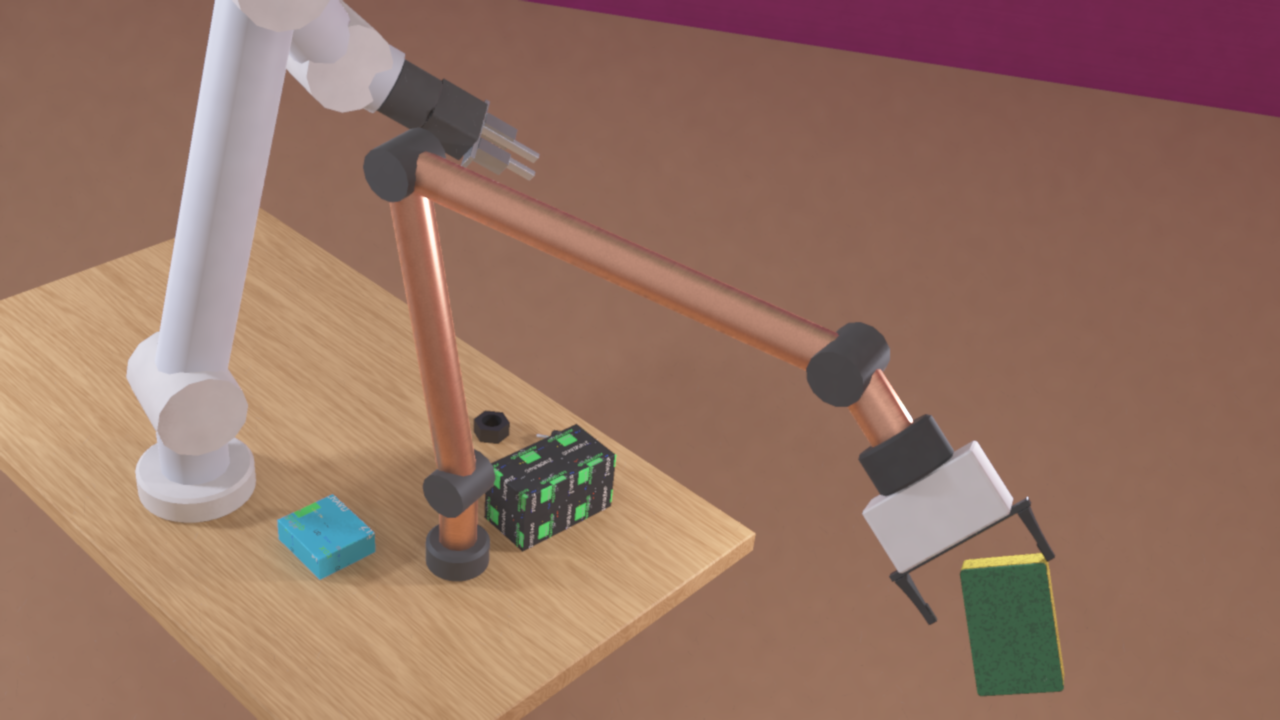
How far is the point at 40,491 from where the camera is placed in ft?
5.223

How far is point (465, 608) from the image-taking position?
1.503m

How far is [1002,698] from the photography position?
2.321 metres

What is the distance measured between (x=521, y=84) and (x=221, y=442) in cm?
269.4

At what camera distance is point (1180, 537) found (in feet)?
8.842

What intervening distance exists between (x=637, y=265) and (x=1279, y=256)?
2.917 m

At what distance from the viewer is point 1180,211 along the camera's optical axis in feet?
12.477

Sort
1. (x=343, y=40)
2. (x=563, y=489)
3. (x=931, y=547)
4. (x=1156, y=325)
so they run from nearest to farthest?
(x=931, y=547), (x=343, y=40), (x=563, y=489), (x=1156, y=325)

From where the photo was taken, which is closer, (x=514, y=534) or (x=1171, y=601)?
(x=514, y=534)

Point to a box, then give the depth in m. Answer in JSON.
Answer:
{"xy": [326, 536], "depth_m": 1.531}

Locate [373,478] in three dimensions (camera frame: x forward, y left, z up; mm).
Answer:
(1660, 310, -138)

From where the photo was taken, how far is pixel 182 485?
156.8 centimetres

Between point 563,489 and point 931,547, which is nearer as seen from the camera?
point 931,547

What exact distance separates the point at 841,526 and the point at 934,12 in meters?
2.295

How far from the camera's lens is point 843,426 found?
288.6 cm

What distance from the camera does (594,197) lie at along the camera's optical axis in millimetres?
3575

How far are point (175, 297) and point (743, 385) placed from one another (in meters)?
1.666

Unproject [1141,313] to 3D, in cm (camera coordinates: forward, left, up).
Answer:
(335.3, -118.0, 10.9)
